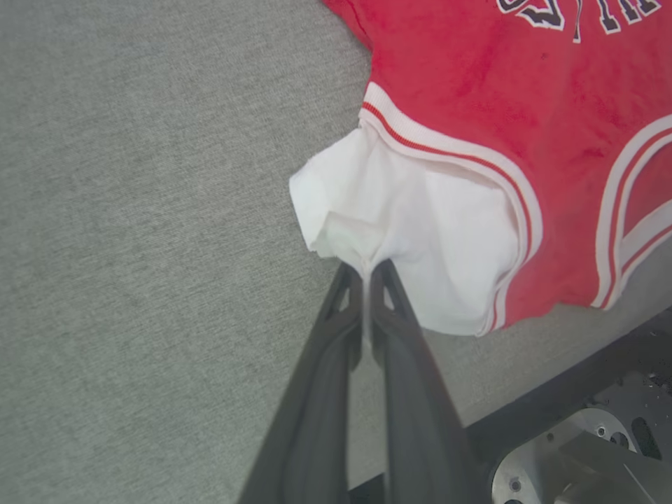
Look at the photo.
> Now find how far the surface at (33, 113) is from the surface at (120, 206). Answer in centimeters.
Somewhere around 6.5 cm.
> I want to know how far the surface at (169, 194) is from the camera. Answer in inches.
That's 6.6 in.
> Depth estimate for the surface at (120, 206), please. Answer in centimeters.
About 16.6 cm.
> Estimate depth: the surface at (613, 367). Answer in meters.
It's about 0.375 m away.
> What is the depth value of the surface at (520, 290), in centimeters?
It's roughly 16.6 cm from the lens.
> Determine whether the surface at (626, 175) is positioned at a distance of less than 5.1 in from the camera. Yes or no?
No
